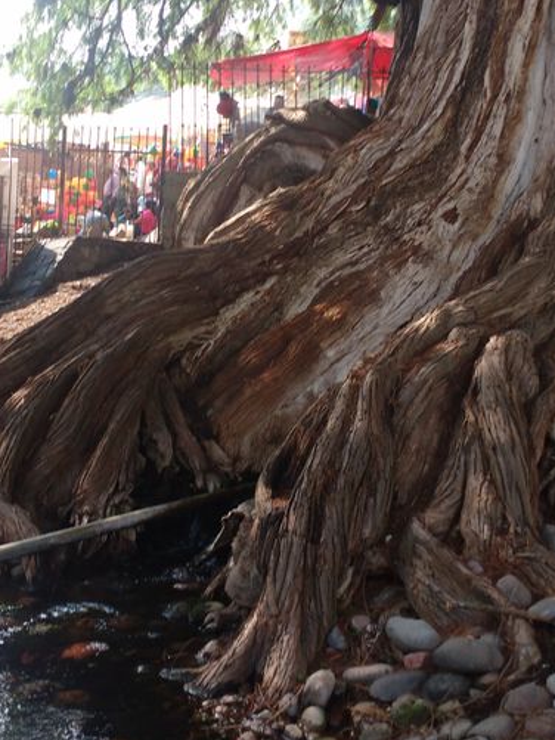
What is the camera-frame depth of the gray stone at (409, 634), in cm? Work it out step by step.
Opposite edges: (384, 630), (440, 640)
True size parallel to the image plane: about 21.7 cm
Size in pixels = sqrt((440 - 384)^2 + (640 - 630)^2) = 57 px
Focal length: about 1100 px
Depth = focal length * true size / size in pixels = 1100 * 21.7 / 57 = 418.8 cm
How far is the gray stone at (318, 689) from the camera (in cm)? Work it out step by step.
Opposite edges: (322, 669), (322, 709)
True size parallel to the image plane: about 14.8 cm
Size in pixels = 709 - 669 = 40 px
Depth = focal length * true size / size in pixels = 1100 * 14.8 / 40 = 407.0 cm
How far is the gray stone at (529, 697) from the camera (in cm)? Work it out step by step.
Opposite edges: (503, 707), (548, 692)
True size parallel to the image plane: about 15.7 cm
Size in pixels = sqrt((548 - 503)^2 + (707 - 692)^2) = 47 px
Depth = focal length * true size / size in pixels = 1100 * 15.7 / 47 = 367.4 cm
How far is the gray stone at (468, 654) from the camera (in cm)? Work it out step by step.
Opposite edges: (431, 659), (502, 652)
True size parallel to the image plane: about 25.8 cm
Size in pixels = sqrt((502 - 431)^2 + (659 - 652)^2) = 71 px
Depth = focal length * true size / size in pixels = 1100 * 25.8 / 71 = 399.7 cm
